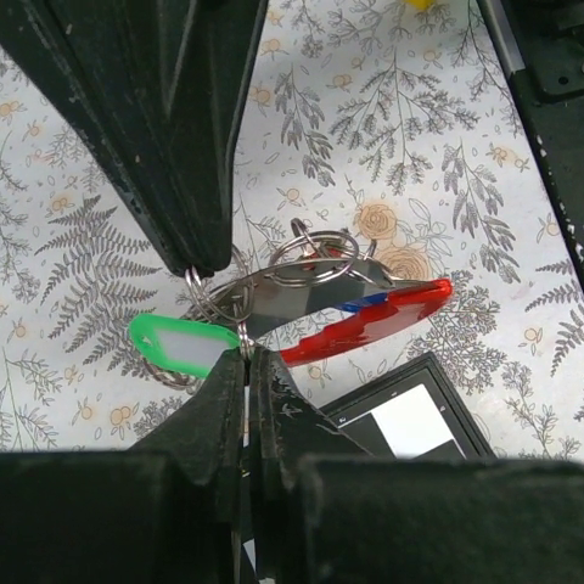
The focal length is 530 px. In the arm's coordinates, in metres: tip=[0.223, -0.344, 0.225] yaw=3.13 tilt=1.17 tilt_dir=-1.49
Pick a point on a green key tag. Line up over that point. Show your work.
Green key tag: at (183, 346)
Where the gripper would land: (328, 415)
Error right in the image ≈ -0.023 m
Error up in the image ≈ 0.006 m
Image right, in the arm's axes = (cos(yaw), sin(yaw)) = (cos(3.13), sin(3.13)) = (-1.000, 0.012)
Image up, in the arm's axes = (-sin(yaw), cos(yaw)) = (-0.012, -1.000)
Move = error right · image right + error up · image up = -0.023 · (-1.000, 0.012) + 0.006 · (-0.012, -1.000) = (0.023, -0.006) m
Goal = tip + move = (0.223, -0.344) + (0.023, -0.006) = (0.246, -0.350) m
Distance to move = √(0.023² + (-0.006)²) = 0.024 m
Lined up before the move (within 0.02 m)? 0.024 ≥ 0.02, so no
